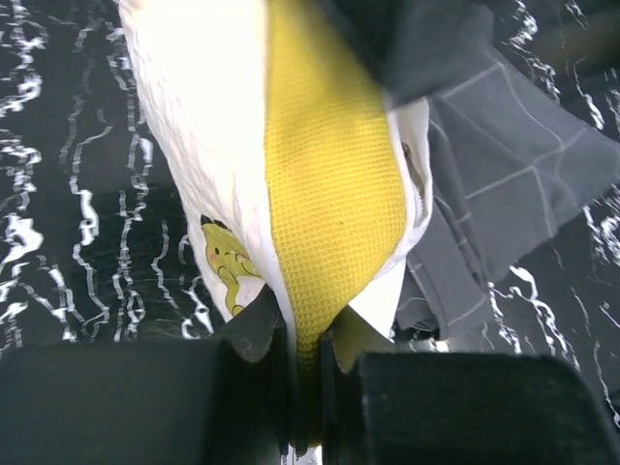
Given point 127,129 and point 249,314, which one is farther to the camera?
point 127,129

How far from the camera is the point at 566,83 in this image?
0.49 m

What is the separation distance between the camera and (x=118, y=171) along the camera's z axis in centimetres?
35.3

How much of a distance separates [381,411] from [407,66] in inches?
2.66

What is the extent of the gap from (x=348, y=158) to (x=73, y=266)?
1.003 ft

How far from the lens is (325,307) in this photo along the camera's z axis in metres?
0.10

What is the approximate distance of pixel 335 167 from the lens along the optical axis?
112 mm

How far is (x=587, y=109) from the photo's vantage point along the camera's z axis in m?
0.48

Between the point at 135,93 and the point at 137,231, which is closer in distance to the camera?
the point at 137,231

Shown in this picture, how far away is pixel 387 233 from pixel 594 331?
1.365 ft

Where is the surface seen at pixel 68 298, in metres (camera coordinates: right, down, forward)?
(-0.205, 0.053, 0.315)

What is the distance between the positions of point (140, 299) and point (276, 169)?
26.6 cm

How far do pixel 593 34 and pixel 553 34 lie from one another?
0.07m

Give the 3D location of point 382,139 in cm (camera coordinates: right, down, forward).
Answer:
(2.2, -3.0, 11.7)

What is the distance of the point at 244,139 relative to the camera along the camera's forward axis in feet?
0.38

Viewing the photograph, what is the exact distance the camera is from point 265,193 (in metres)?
0.11

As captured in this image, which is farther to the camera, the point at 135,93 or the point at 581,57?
the point at 581,57

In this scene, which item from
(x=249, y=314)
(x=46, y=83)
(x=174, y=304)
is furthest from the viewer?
(x=46, y=83)

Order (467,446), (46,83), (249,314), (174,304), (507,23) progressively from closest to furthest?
(467,446) → (249,314) → (174,304) → (46,83) → (507,23)

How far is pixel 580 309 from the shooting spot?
0.40 meters

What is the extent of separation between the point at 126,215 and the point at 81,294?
7.7 cm

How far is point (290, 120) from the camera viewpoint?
0.12m

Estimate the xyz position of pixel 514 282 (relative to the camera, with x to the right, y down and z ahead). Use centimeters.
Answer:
(21.5, 4.9, 39.7)
